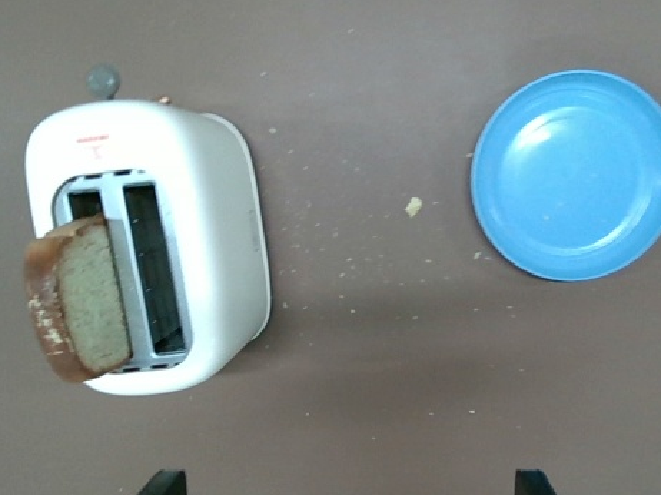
> Picture-wise, does getting the top bread slice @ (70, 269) to the white toaster require moving it down or up?
up
> In which direction, left or right, would the top bread slice need to slide to be horizontally centred in this wrist-camera image?
right
> Does a forward translation of 0.4 m leave the gripper's fingertips short of the point level with the white toaster? Write 1 for yes and 0 for no.
0
